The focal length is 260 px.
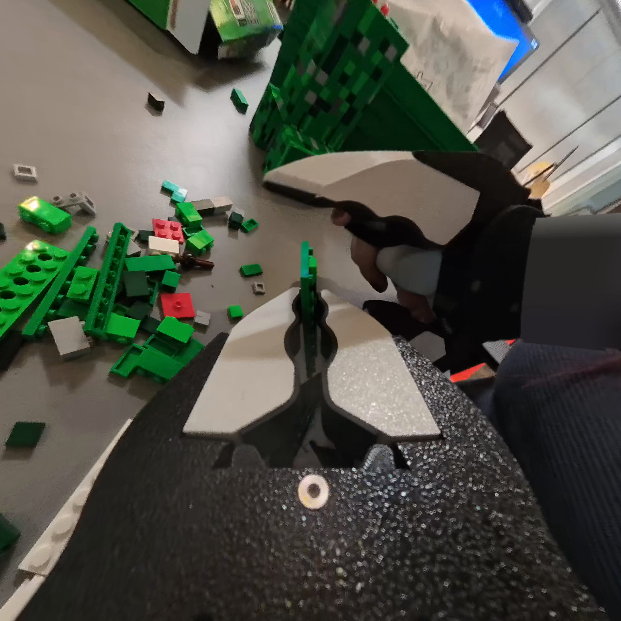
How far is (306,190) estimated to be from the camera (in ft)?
0.30

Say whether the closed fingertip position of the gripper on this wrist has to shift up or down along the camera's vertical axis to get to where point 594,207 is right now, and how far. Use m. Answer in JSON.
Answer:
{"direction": "up", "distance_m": 1.720}

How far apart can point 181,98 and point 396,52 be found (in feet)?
0.64

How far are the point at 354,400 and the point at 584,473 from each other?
0.589ft

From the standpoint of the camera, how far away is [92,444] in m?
0.11

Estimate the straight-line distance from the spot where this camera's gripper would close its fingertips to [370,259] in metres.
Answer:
0.06

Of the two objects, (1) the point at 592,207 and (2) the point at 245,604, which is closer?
(2) the point at 245,604

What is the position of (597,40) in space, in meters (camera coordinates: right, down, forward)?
(4.405, -4.147, 4.003)

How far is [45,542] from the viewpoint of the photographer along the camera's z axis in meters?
0.09

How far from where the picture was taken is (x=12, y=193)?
0.13m

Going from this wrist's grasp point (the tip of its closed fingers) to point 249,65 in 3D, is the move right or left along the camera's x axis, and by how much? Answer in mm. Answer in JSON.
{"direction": "left", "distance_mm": 88}

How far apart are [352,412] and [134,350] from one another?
0.380 feet

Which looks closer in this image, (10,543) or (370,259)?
(10,543)

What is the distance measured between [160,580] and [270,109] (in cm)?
32.2

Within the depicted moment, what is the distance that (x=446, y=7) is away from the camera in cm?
33.4

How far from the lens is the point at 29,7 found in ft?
0.64

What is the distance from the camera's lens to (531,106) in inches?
179.39

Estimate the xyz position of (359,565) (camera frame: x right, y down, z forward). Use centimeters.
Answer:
(0.8, 4.0, 4.1)

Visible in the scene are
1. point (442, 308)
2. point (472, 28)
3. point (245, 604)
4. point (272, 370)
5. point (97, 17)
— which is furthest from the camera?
point (472, 28)

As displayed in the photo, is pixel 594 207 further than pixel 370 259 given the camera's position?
Yes

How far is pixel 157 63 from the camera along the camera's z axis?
25.1cm

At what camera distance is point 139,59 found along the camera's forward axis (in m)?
0.24

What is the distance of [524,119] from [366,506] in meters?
6.89

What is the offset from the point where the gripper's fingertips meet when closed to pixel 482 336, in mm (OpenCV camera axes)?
(99, 24, 7)

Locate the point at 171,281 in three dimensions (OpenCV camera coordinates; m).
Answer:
(-0.080, -0.017, 0.150)

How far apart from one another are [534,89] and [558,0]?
1096 mm

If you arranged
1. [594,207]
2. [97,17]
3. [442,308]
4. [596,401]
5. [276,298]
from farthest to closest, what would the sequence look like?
[594,207] > [97,17] > [596,401] > [442,308] > [276,298]
